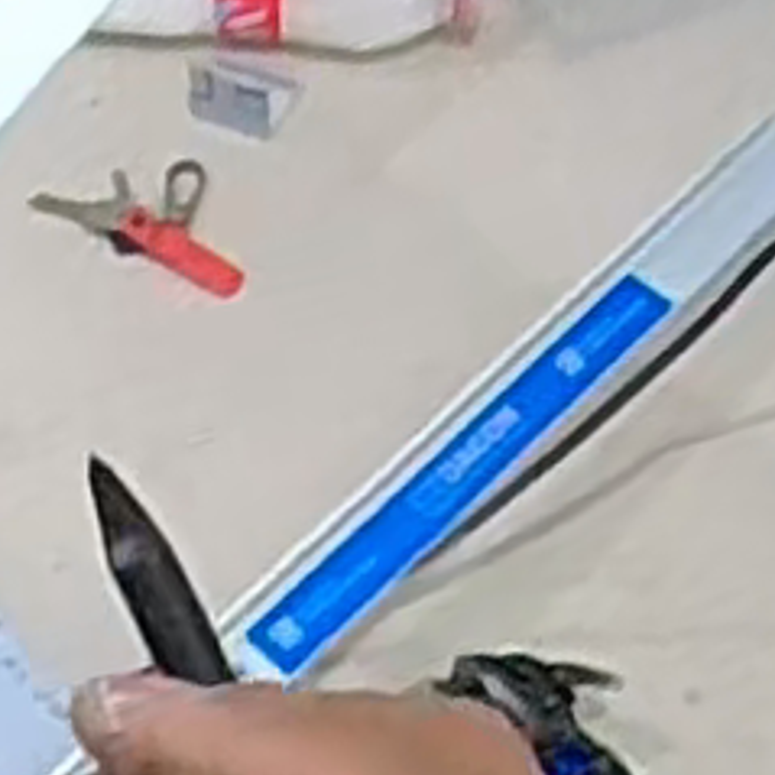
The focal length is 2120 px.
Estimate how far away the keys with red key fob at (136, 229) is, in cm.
105.2
